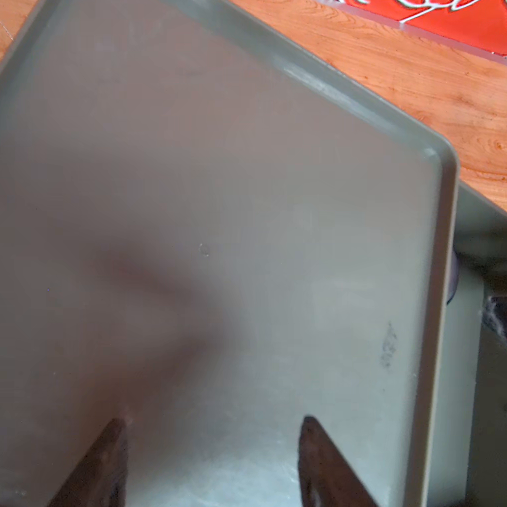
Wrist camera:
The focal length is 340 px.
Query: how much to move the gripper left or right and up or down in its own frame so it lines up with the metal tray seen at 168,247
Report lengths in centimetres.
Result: 1.6 cm left / 3.0 cm up.
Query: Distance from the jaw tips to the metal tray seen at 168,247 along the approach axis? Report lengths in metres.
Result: About 0.050 m.
